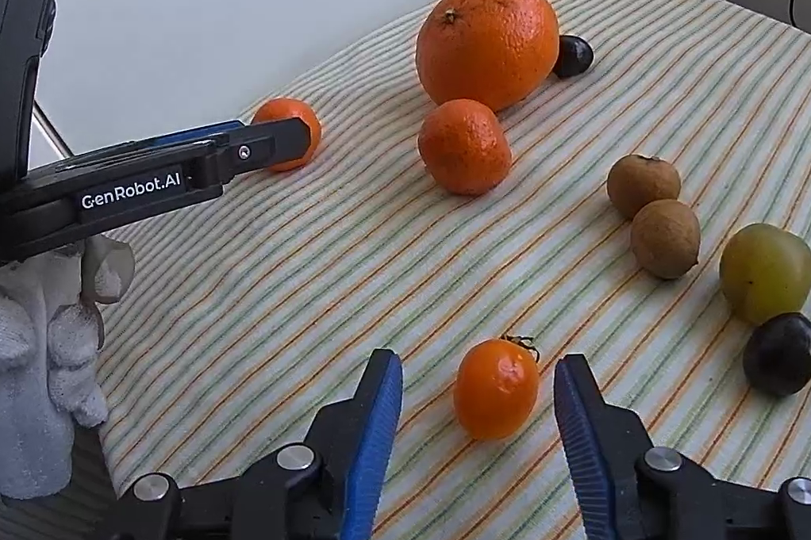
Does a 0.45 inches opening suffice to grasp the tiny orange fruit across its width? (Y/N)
N
